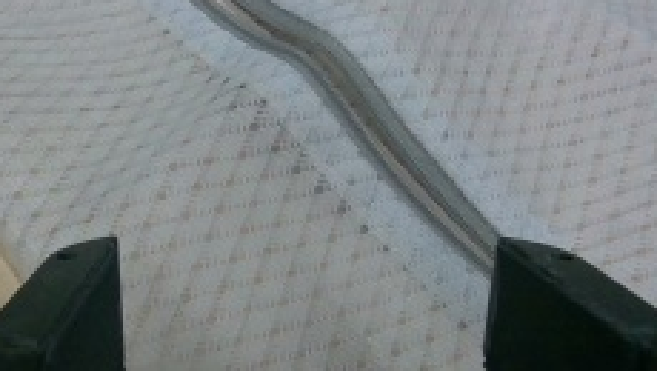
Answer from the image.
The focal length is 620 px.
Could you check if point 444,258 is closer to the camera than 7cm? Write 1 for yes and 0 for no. 0
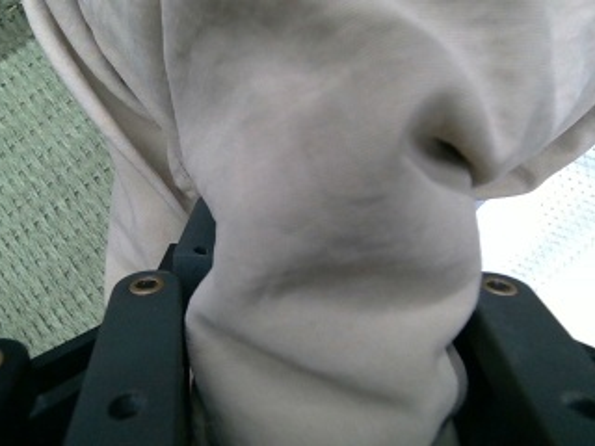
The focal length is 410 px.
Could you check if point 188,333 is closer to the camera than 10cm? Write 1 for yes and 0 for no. 1
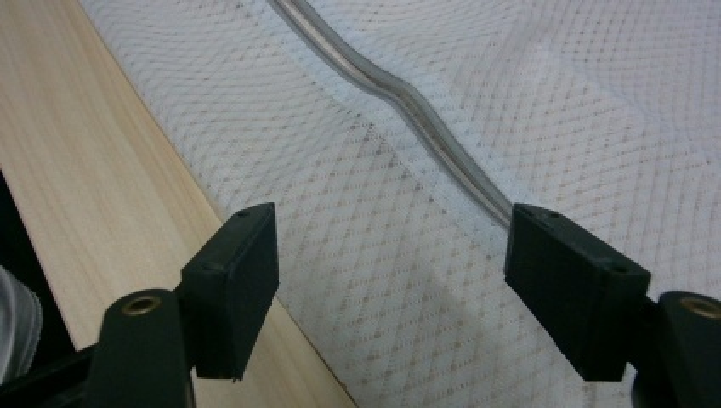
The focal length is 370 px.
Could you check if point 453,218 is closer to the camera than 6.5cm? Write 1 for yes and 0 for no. 0
